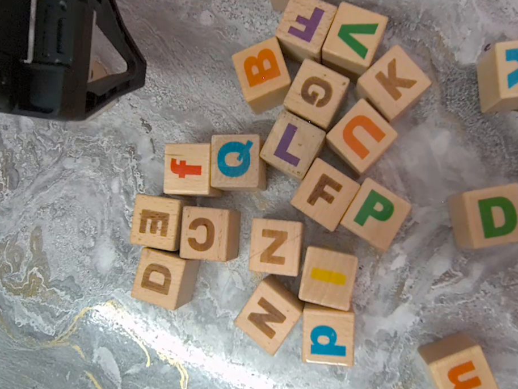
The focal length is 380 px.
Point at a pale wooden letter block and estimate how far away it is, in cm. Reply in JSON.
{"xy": [453, 356], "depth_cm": 20.8}
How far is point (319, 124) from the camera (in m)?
0.224
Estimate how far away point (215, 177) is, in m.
0.232
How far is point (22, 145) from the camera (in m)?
0.287
